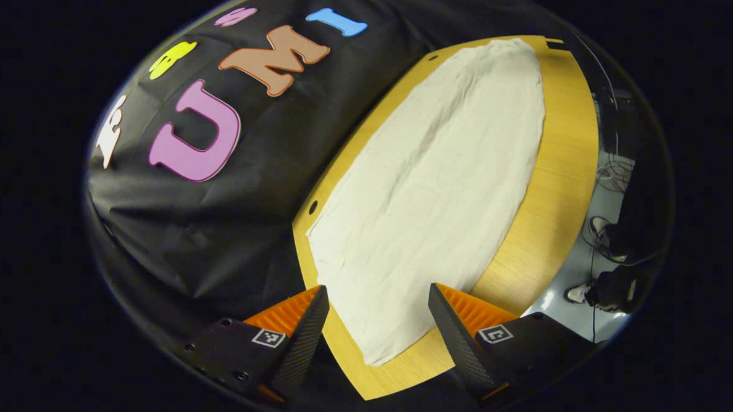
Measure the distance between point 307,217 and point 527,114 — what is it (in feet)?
2.057

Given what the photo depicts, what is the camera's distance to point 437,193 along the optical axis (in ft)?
0.770

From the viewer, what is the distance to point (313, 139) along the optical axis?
2.087ft

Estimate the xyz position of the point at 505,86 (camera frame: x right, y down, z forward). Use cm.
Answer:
(22.7, -22.8, 20.6)

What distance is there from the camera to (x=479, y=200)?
0.599 ft

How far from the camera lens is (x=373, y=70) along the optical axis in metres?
0.626

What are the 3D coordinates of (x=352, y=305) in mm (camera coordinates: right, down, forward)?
(-21, 161, 249)

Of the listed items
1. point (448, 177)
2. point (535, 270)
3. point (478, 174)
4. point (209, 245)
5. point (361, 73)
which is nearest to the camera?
point (535, 270)

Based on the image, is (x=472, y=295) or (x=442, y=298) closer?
(x=442, y=298)

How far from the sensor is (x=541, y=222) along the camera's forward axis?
11.9 centimetres

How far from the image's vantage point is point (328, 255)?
37.4 centimetres

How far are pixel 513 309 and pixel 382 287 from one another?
15.8 cm

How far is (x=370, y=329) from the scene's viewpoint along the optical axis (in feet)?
0.661

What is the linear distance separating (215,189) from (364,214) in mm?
506

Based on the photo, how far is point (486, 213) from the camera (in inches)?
6.67

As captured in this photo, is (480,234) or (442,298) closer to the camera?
(442,298)

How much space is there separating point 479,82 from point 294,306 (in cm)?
46.2

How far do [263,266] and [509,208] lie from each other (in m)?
0.771

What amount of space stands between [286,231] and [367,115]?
0.621m

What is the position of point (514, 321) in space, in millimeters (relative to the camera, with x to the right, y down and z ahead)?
(72, 66, 61)

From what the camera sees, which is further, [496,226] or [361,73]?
[361,73]

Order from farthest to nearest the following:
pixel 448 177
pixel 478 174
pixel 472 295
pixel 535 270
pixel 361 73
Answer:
pixel 361 73 > pixel 448 177 > pixel 478 174 > pixel 472 295 > pixel 535 270

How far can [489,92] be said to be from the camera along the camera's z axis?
0.232m
